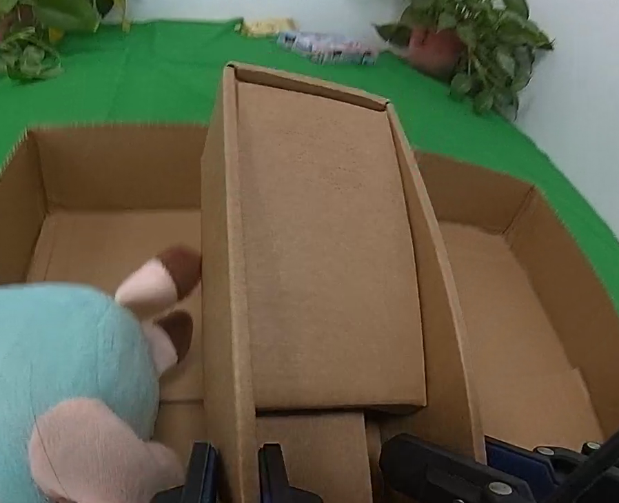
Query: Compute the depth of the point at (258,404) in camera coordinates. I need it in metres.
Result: 0.129 m.
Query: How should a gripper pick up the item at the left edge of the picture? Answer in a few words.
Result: Squeeze its soft body gently
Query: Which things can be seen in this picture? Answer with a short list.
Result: Cardboard boxes, plush toy, leafy plants, green cloth, black gripper parts
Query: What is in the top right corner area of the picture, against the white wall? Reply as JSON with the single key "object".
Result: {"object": "potted leafy plant"}
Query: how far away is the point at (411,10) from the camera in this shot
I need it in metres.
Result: 0.825 m.
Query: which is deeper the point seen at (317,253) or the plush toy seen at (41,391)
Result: The point seen at (317,253).
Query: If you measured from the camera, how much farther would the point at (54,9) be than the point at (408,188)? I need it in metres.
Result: 0.335 m.
